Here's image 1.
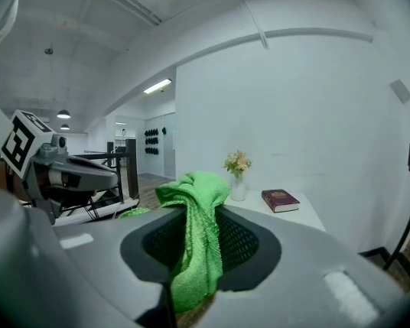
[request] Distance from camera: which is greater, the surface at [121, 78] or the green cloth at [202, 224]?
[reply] The surface at [121, 78].
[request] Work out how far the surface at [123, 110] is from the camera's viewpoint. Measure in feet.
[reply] ~12.2 feet.
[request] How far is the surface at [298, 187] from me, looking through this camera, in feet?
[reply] ~2.4 feet.
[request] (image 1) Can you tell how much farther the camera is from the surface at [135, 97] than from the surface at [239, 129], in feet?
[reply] ~10.0 feet.
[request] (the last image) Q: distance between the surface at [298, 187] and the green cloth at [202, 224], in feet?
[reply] ~3.1 feet.
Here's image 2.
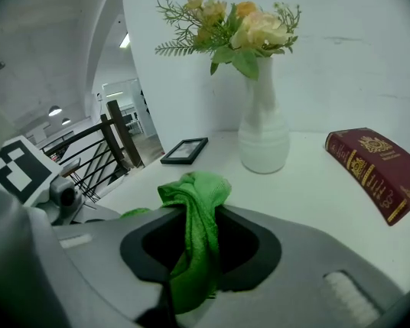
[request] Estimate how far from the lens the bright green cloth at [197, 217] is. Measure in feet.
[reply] ~0.3 feet.
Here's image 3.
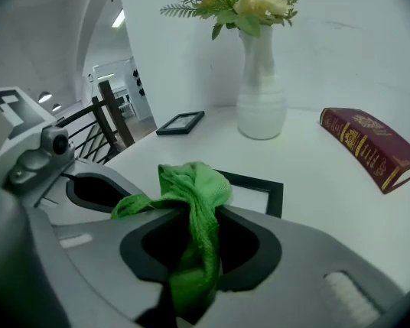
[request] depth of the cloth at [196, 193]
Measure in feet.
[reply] ~0.3 feet.
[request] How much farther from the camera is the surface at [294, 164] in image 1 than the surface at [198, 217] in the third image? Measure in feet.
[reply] 2.1 feet.
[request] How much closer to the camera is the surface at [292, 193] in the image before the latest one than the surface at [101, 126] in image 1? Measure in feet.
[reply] 10.6 feet.
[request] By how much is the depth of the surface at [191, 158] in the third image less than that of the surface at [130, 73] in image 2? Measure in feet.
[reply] 9.2 feet.
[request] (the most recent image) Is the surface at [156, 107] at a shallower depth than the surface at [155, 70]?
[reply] No.
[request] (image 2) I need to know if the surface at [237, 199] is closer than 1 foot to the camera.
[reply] Yes.
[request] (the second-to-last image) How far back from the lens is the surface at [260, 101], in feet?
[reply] ~0.5 feet.
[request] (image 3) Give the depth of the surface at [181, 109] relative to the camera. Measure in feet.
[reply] ~1.9 feet.
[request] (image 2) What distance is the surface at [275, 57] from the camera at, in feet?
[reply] ~0.7 feet.
